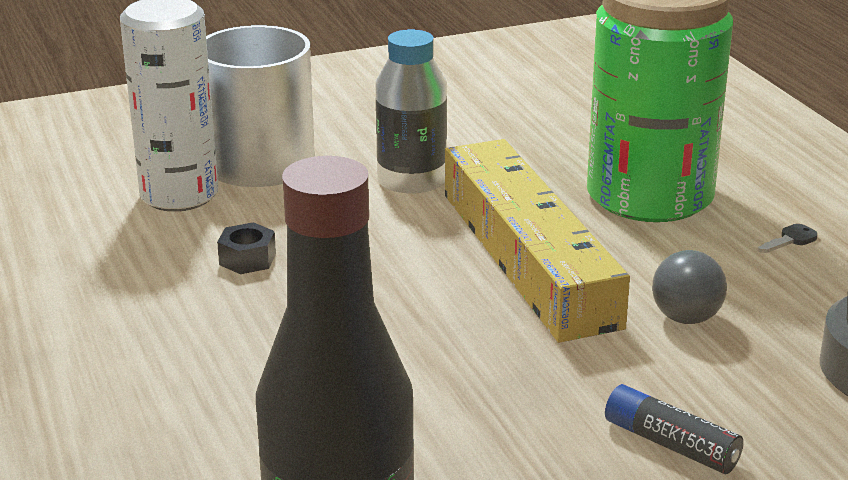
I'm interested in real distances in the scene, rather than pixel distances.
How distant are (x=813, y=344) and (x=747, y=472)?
0.427 ft

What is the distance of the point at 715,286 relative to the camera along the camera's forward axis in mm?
831

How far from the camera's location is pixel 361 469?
1.773 feet

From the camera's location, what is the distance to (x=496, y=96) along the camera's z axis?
1141 mm

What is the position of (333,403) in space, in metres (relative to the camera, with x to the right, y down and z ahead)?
(-0.033, 0.059, 0.529)

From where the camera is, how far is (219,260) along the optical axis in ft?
2.99

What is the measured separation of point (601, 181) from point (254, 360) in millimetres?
275

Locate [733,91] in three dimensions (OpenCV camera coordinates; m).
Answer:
(0.242, -0.116, 1.147)

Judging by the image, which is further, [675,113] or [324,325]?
[675,113]

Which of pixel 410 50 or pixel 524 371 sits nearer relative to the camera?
pixel 524 371

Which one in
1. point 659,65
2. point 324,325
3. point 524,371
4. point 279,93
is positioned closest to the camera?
point 324,325

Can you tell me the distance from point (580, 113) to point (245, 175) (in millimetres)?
269

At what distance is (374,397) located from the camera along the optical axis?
21.04 inches

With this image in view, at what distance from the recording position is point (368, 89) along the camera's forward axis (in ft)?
3.78

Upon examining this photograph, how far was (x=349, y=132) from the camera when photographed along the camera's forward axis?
1084 mm

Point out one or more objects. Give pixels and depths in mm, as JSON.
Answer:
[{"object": "bottle", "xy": [332, 343], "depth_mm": 525}, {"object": "nut", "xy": [246, 248], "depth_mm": 899}]

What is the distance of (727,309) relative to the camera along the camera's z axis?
86.8 cm

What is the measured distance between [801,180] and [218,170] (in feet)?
1.32
